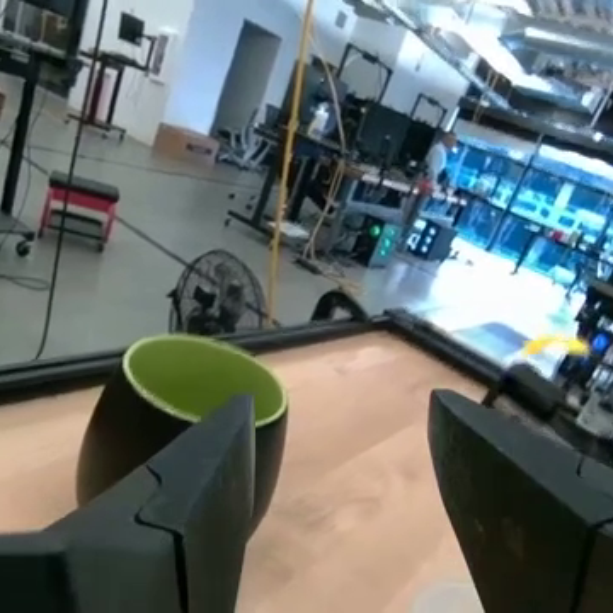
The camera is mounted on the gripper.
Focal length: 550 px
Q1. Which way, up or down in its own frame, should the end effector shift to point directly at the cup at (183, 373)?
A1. Down

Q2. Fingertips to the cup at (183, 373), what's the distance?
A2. Approximately 0.209 m

